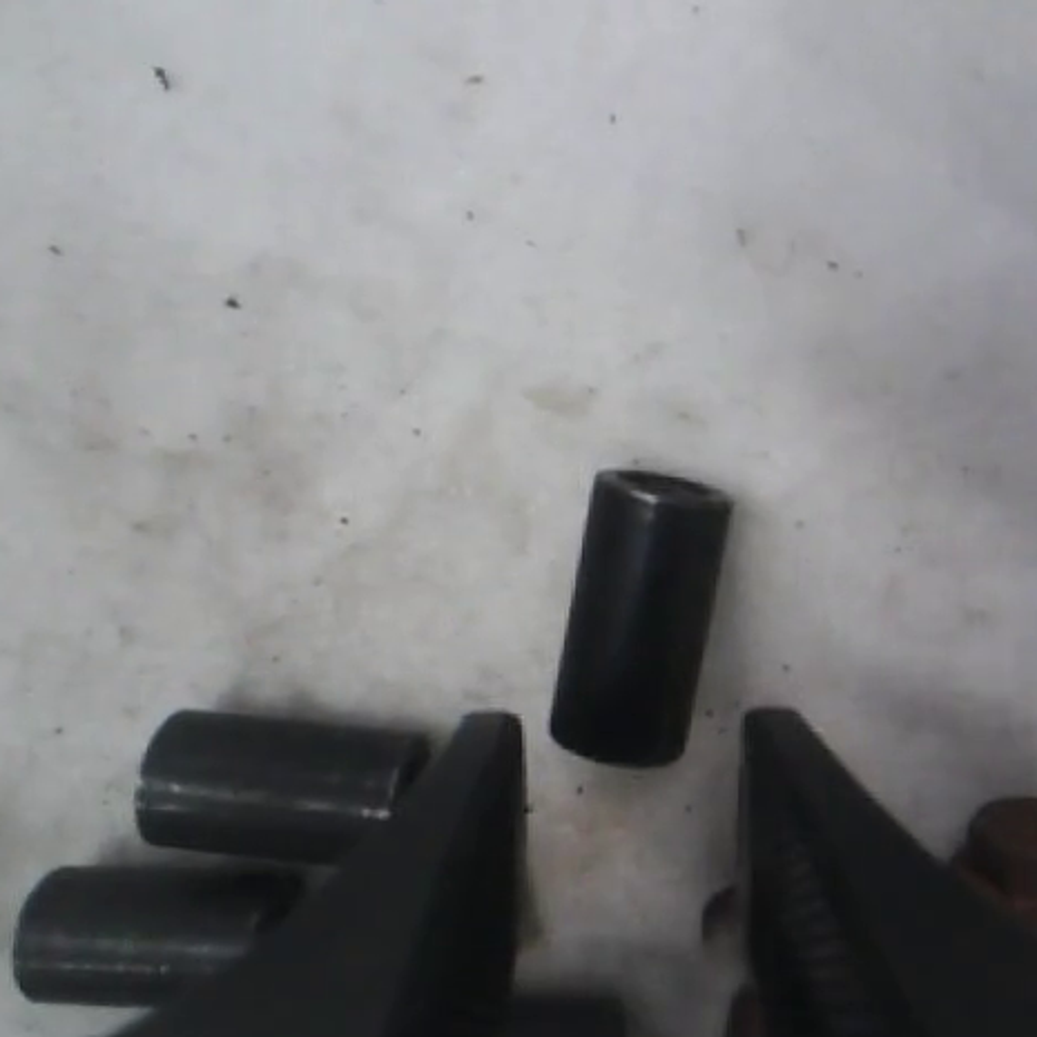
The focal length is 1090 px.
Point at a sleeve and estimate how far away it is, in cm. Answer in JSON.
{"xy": [641, 616], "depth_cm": 13.0}
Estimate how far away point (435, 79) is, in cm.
14.0
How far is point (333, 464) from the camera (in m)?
0.148
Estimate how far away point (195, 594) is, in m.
0.153
